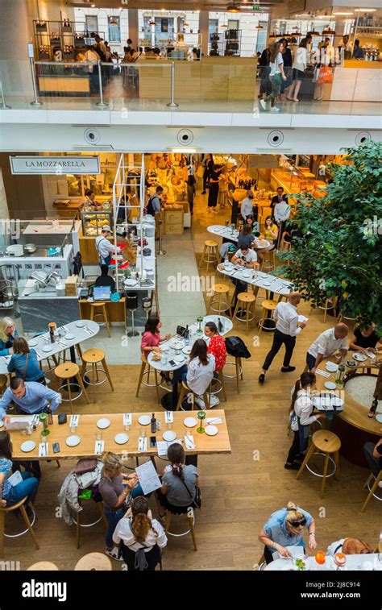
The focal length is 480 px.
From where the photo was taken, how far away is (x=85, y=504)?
18.8 ft

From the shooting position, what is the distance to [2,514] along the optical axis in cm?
492

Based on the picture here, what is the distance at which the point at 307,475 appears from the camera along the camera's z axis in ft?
20.3

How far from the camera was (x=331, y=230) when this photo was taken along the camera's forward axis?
16.6 ft

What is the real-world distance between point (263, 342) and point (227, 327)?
1.64 metres

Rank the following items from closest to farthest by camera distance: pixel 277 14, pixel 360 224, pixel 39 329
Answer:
pixel 360 224
pixel 39 329
pixel 277 14

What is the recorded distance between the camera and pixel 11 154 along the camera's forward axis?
12.1 m

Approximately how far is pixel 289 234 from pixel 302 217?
5776mm

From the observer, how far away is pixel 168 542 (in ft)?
17.5

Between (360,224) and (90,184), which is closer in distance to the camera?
(360,224)

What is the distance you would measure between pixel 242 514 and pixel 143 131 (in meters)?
7.66

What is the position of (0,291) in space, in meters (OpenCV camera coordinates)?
(-3.81, -0.27, 9.55)

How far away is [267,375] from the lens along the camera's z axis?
8.02 metres

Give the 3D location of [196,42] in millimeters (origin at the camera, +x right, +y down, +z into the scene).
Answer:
(281, -14070, 25609)

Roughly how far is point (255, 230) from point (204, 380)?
6.06 meters

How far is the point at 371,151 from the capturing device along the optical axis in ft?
15.8

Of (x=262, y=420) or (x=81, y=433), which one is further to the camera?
(x=262, y=420)

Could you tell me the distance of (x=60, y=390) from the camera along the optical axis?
7.47 meters

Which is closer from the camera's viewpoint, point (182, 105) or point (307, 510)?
point (307, 510)

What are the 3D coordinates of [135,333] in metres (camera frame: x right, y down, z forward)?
(-1.05, 0.54, 9.10)

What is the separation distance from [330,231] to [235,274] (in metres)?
4.25

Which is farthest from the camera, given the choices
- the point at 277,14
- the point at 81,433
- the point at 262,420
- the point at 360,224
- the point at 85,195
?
the point at 277,14

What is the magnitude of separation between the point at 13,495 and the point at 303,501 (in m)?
3.35
